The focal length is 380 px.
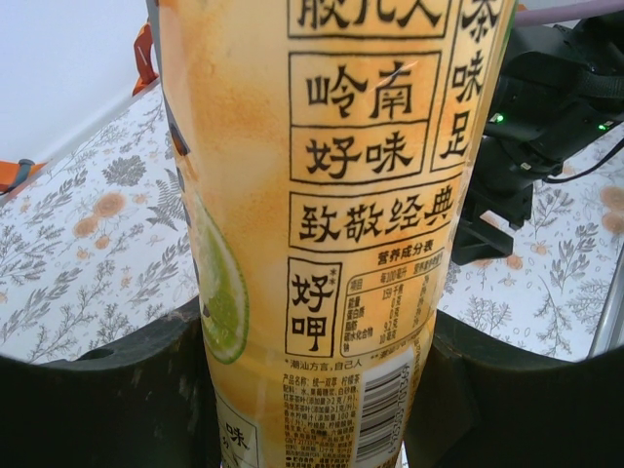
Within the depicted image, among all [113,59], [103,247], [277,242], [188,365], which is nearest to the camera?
[277,242]

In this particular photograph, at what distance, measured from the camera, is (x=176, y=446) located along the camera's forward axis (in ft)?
0.26

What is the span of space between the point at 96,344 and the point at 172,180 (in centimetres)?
23.1

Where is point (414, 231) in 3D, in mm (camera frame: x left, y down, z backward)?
(-18, -1, -64)

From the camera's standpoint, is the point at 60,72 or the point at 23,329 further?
the point at 60,72

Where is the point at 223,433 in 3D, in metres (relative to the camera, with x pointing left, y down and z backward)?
(0.021, 0.049, -0.094)

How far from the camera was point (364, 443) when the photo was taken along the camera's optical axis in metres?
0.08

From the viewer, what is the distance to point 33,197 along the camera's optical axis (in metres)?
0.53

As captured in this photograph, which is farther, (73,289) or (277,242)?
(73,289)

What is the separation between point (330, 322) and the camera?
6.5 centimetres

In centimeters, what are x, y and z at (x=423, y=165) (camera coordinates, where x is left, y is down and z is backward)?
(-1.8, -1.1, -5.9)

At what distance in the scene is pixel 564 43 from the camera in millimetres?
234

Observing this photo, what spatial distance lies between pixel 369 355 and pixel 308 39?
5.3cm

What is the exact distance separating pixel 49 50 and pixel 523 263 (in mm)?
677

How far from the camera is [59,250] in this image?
480mm

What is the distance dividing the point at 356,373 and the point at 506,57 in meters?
0.23

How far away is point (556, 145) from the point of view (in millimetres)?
281

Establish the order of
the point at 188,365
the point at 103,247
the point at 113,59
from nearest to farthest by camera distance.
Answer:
the point at 188,365 → the point at 103,247 → the point at 113,59

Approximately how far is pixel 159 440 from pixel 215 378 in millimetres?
17

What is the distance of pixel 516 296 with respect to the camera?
1.382ft

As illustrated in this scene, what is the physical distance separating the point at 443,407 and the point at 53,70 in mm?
659

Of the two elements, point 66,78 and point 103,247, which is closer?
point 103,247

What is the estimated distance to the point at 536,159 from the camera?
0.975 feet
